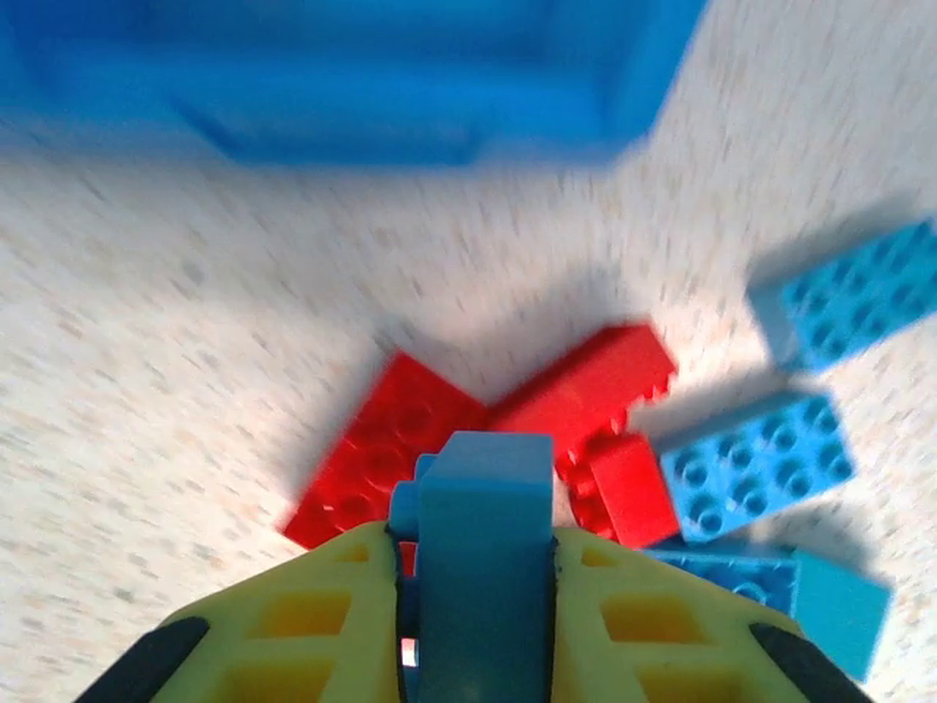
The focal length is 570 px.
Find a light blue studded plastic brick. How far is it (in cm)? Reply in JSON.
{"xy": [824, 314], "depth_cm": 18.7}
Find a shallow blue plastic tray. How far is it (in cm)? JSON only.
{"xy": [255, 81], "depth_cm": 13.0}
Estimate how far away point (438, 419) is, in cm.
16.9
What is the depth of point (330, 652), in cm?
5.7
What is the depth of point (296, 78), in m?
0.131
